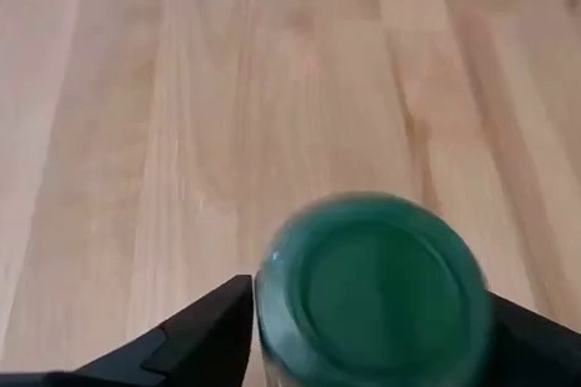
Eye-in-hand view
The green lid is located 39 mm from the end effector's fingertips.
